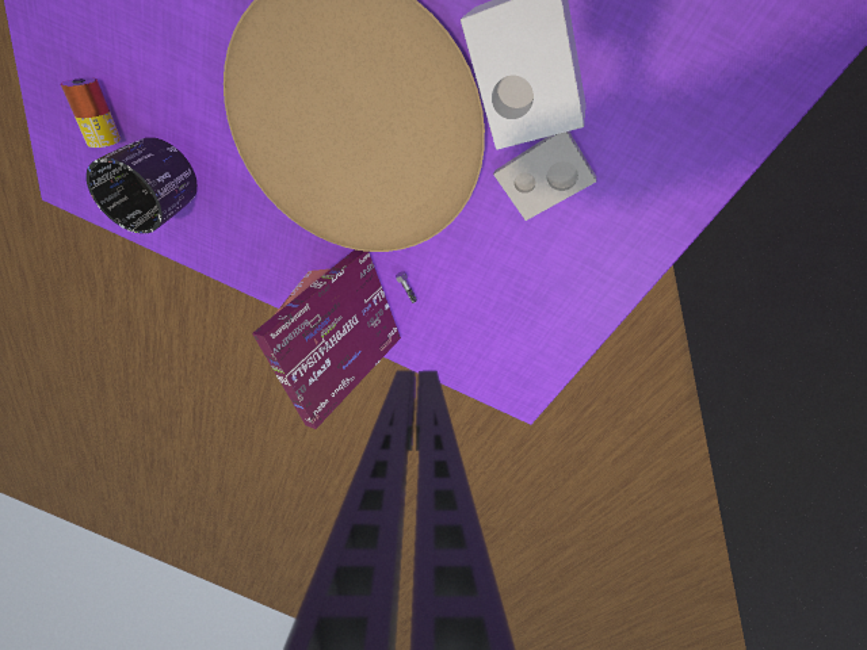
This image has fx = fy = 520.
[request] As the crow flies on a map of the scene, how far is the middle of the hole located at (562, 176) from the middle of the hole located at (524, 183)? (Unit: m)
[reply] 0.034
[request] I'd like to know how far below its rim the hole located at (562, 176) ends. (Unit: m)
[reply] 0.006
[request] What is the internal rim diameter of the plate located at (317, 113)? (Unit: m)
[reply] 0.249
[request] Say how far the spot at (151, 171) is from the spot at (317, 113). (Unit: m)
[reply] 0.183
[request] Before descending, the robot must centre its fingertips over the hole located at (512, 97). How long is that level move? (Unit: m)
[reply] 0.018
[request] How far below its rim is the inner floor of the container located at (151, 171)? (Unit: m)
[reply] 0.060
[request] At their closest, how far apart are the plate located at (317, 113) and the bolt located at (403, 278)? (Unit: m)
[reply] 0.037
